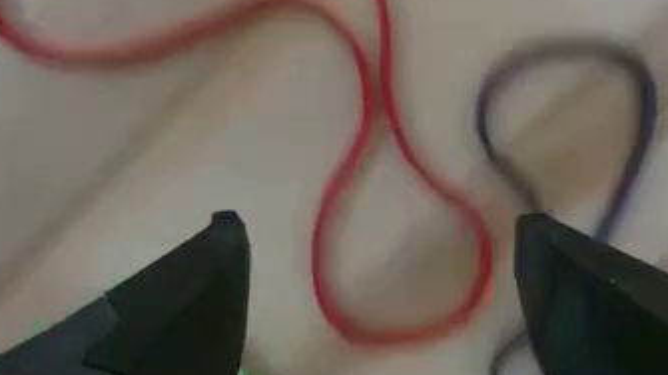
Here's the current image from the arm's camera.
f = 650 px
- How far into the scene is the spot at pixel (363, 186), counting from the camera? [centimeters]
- That's 13.4 cm.
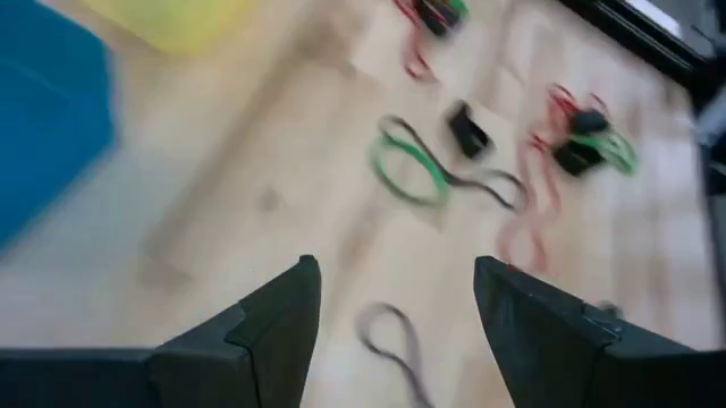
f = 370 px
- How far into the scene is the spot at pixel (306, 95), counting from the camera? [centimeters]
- That's 29.5 cm.
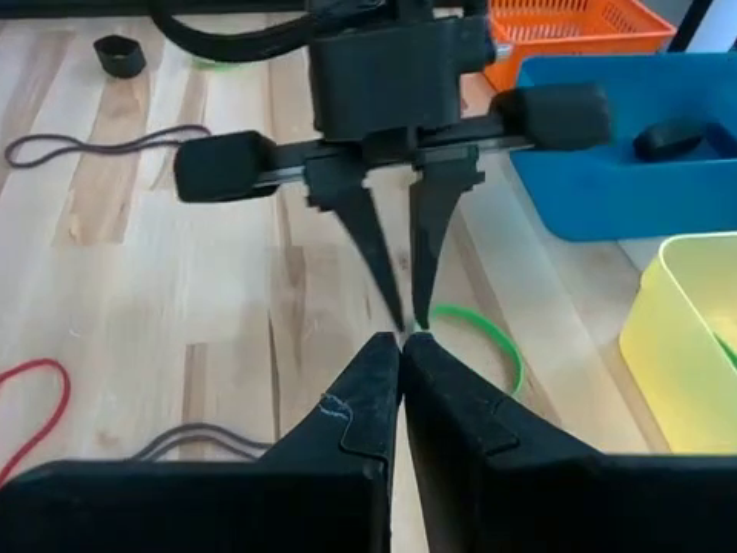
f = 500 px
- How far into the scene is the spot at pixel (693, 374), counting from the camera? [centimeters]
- That's 21.4 cm.
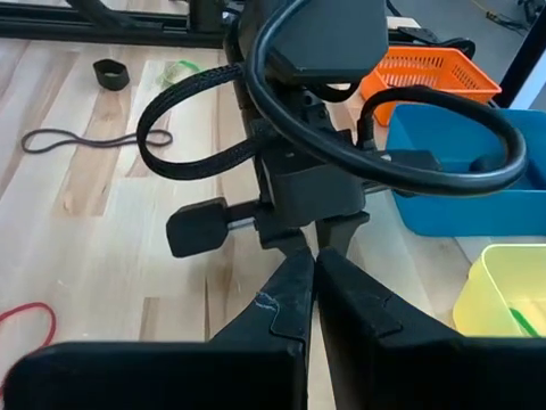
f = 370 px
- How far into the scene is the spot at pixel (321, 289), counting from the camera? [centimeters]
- That's 9.0 cm.
